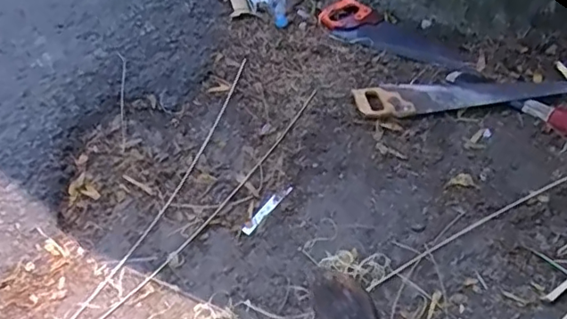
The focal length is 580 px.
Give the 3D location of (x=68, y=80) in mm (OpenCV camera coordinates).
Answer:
(-551, -202, 1501)

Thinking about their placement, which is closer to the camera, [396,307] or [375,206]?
[396,307]

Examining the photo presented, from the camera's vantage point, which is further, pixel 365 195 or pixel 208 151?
pixel 208 151

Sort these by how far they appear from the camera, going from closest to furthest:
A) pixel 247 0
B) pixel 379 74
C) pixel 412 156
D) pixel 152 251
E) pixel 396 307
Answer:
pixel 396 307 < pixel 152 251 < pixel 412 156 < pixel 379 74 < pixel 247 0

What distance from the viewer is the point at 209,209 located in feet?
4.109

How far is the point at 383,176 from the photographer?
128.3 centimetres

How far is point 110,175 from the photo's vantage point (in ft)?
4.385

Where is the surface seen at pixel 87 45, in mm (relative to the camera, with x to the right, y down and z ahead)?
(-536, -312, 1607)

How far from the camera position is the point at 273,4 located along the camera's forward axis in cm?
172.0

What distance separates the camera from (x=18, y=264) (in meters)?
1.134

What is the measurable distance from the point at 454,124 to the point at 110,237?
2.686 feet

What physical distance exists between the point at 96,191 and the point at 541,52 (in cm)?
113.4

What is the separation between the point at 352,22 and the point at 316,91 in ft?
1.032

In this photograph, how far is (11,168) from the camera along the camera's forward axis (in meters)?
1.284

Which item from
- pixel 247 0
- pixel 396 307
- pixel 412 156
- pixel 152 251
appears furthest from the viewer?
pixel 247 0

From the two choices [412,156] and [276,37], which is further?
[276,37]

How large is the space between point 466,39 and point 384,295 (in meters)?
0.861

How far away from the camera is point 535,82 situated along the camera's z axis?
55.99 inches

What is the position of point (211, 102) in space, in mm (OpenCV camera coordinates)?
(-183, -144, 1488)

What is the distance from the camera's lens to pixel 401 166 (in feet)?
4.255

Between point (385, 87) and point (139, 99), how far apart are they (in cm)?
62.4

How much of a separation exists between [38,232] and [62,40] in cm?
66.6

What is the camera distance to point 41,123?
1.383m
